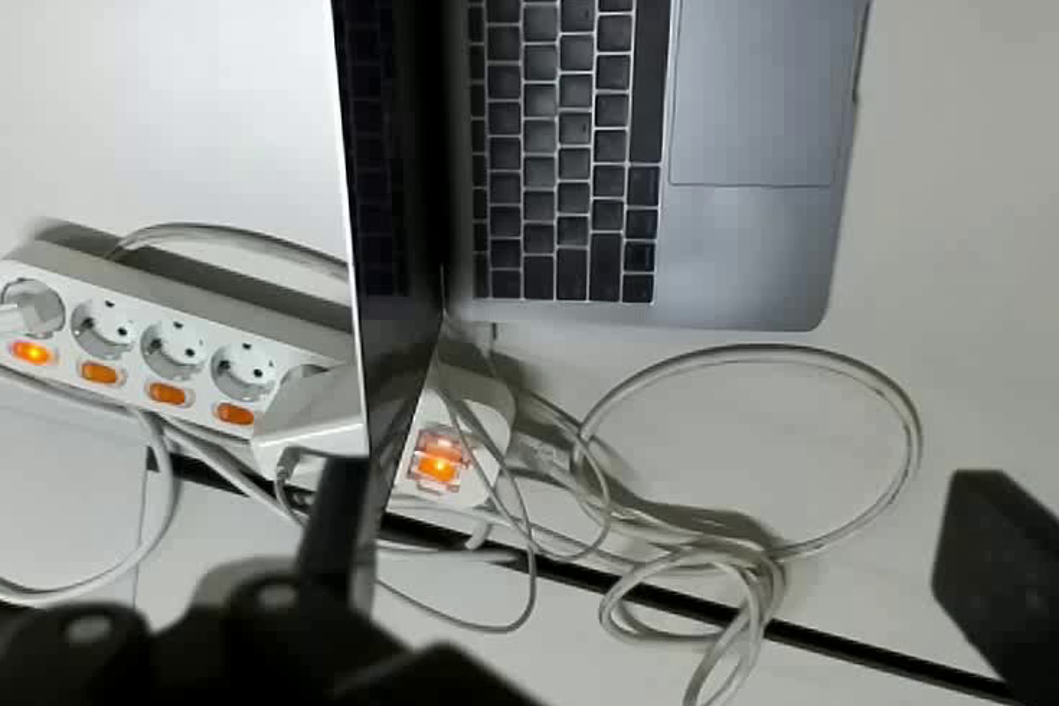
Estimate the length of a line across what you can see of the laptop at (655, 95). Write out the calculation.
Real size ≈ 20.5 cm
Edges: (448, 95), (855, 95)
Size in pixels = 855 - 448 = 407 px
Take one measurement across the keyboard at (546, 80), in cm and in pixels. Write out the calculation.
Real size ≈ 9.9 cm
Edges: (471, 80), (664, 80)
Size in pixels = 664 - 471 = 193 px
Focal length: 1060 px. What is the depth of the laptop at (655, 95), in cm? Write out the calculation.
Distance = focal length · real size / size in pixels = 1060 · 20.5 / 407 = 53.4 cm
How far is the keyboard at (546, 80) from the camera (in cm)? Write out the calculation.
Distance = focal length · real size / size in pixels = 1060 · 9.9 / 193 = 54.4 cm
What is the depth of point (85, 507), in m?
0.74
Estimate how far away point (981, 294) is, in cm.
57.4
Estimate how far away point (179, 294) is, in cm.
61.8
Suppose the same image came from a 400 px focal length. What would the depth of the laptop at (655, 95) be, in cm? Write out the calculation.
Distance = focal length · real size / size in pixels = 400 · 20.5 / 407 = 20.1 cm
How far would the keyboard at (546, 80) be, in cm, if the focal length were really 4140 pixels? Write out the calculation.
Distance = focal length · real size / size in pixels = 4140 · 9.9 / 193 = 212.4 cm
